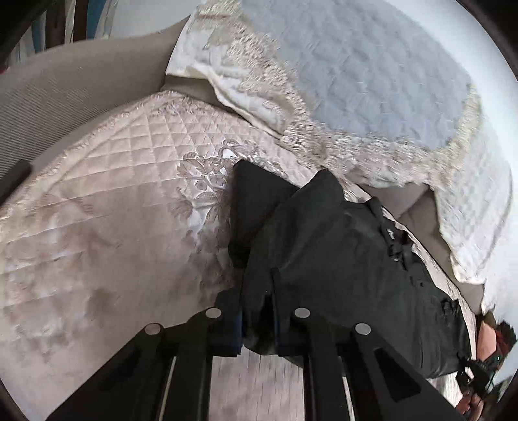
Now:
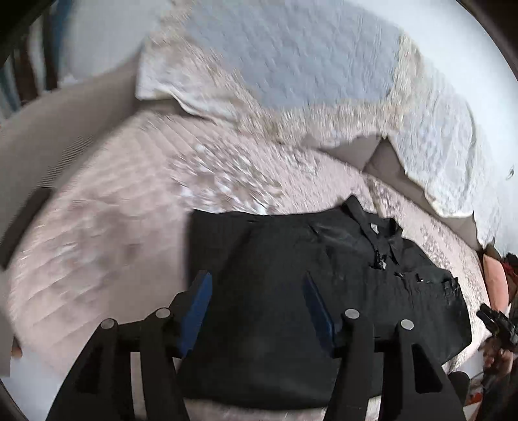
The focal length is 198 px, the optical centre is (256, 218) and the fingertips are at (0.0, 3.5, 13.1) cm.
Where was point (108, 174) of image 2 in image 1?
[98, 165]
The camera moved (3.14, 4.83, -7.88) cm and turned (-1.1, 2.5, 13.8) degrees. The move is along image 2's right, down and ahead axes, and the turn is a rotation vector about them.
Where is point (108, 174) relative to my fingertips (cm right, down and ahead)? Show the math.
In image 1: (98, 165)
Lens distortion: significant, but it mostly cancels in the depth
Corrected for the turn = (98, 165) rotated by (1.1, -2.5, -13.8) degrees = (74, 201)
Parallax in x = 74 − 108 = -34 px
Pixels from centre = 74 − 256 = -182 px
Depth = (focal length × move right − pixels from centre × move ahead) ÷ parallax = (198 × 3.14 − (-182) × (-7.88)) ÷ (-34) = (621.72 − 1434.16) ÷ (-34) = -812.44 ÷ (-34) = 23.9 cm
Right of the camera ≈ -23.1 cm
Down from the camera ≈ -6.8 cm
Offset = (right, down, depth) − fingertips = (-23.1, -6.8, 23.9) − (0.0, 3.5, 13.1) = (-23.1, -10.3, 10.8) cm
Would closing now pinch that exact spot? no
